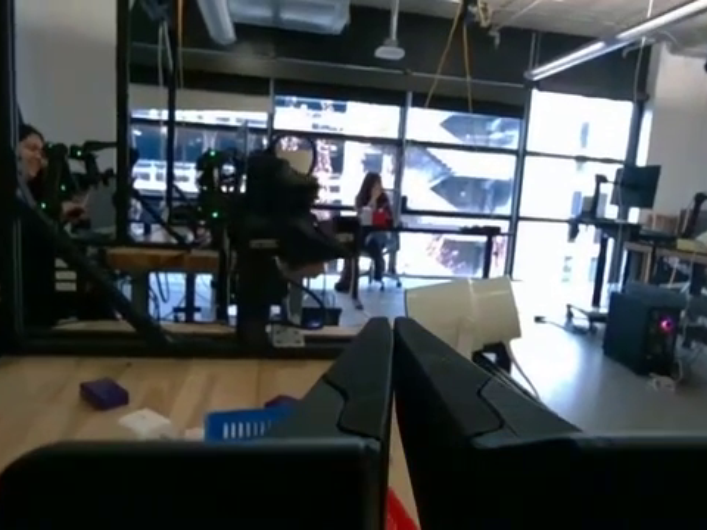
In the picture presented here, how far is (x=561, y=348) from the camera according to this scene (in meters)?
3.655

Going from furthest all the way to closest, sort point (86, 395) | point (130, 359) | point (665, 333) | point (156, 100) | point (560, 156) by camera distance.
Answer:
point (560, 156) → point (156, 100) → point (665, 333) → point (130, 359) → point (86, 395)

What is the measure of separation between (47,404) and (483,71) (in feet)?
15.101

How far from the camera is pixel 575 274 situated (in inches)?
173.28

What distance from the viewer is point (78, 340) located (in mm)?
737

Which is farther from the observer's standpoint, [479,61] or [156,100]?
[479,61]

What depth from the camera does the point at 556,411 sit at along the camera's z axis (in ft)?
8.493

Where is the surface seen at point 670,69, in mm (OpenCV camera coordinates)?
(2767, -1700, 4106)

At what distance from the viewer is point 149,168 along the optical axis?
3.577 metres

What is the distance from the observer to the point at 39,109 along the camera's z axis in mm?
3284

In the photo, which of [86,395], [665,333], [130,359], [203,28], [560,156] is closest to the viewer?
[86,395]

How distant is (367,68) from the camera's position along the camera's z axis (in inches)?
170.00

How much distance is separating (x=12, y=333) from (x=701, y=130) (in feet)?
16.152

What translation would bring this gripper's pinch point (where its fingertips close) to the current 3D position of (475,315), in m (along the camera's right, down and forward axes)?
(0.155, 0.052, 0.545)

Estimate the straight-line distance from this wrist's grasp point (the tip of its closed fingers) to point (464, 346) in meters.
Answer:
0.579

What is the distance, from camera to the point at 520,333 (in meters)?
0.674

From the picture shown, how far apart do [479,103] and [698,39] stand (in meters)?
1.845

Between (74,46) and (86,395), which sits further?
(74,46)

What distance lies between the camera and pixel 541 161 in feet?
14.848

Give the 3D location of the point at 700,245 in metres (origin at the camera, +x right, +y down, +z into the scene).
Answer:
(2.361, -0.135, 3.220)

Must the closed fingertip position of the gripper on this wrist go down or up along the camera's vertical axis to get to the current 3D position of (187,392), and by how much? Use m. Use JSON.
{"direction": "down", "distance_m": 0.150}

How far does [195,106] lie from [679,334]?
4176mm

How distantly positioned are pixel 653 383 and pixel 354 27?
3.668 m

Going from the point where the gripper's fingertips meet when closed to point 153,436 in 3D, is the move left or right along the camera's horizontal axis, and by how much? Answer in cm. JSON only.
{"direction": "left", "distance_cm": 21.3}

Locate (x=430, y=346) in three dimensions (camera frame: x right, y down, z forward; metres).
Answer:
(0.014, 0.015, 0.088)

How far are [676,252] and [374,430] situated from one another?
3896mm

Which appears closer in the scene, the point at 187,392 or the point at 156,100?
the point at 187,392
